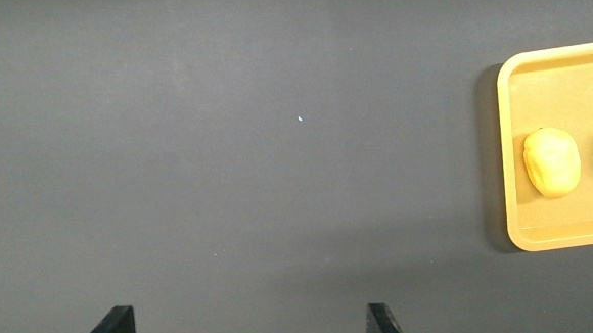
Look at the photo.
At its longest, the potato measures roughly 9 centimetres.
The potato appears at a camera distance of 50 centimetres.
